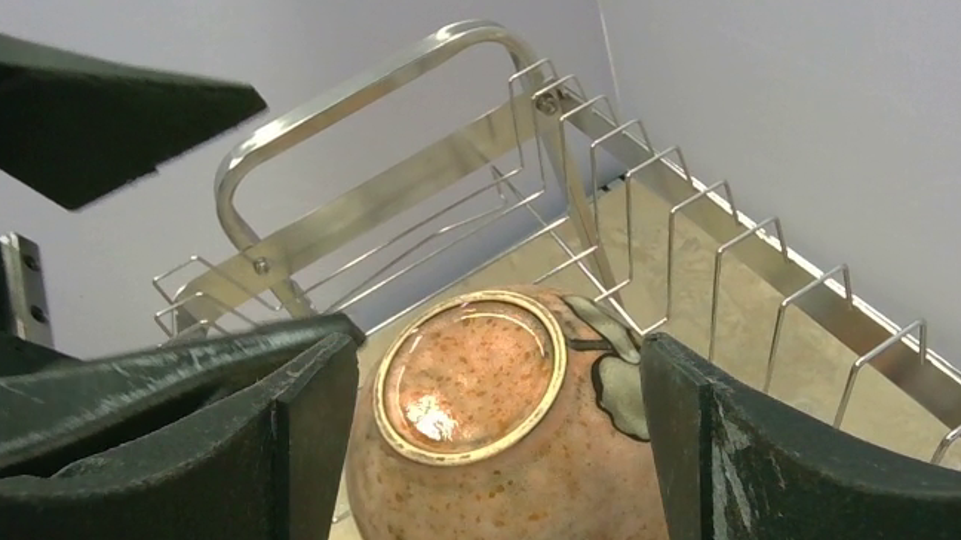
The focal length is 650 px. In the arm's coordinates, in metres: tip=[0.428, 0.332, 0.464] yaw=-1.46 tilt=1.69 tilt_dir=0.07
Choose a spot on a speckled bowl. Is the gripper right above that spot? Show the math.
Speckled bowl: at (500, 471)
Spot straight below the gripper: (552, 450)
Error right in the picture ≈ -0.016 m
Error up in the picture ≈ -0.004 m
Picture right, in the arm's axes = (cos(yaw), sin(yaw)) = (cos(-1.46), sin(-1.46)) = (0.111, -0.994)
Picture up, in the arm's axes = (-sin(yaw), cos(yaw)) = (0.994, 0.111)
Move = error right × picture right + error up × picture up = -0.016 × (0.111, -0.994) + (-0.004) × (0.994, 0.111) = (-0.006, 0.015) m
New position = tip + move = (0.428, 0.332) + (-0.006, 0.015) = (0.422, 0.347) m
Distance to move = √((-0.006)² + 0.015²) = 0.016 m
Lined up (within 0.02 m)? 0.016 < 0.02, so yes
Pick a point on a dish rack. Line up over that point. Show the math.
Dish rack: at (242, 290)
Spot straight below the gripper: (552, 450)
Error right in the picture ≈ -0.184 m
Error up in the picture ≈ 0.161 m
Picture right, in the arm's axes = (cos(yaw), sin(yaw)) = (cos(-1.46), sin(-1.46)) = (0.111, -0.994)
Picture up, in the arm's axes = (-sin(yaw), cos(yaw)) = (0.994, 0.111)
Move = error right × picture right + error up × picture up = -0.184 × (0.111, -0.994) + 0.161 × (0.994, 0.111) = (0.140, 0.201) m
New position = tip + move = (0.428, 0.332) + (0.140, 0.201) = (0.568, 0.533) m
Distance to move = √(0.140² + 0.201²) = 0.245 m
Lined up to begin with (within 0.02 m)? 0.245 ≥ 0.02, so no
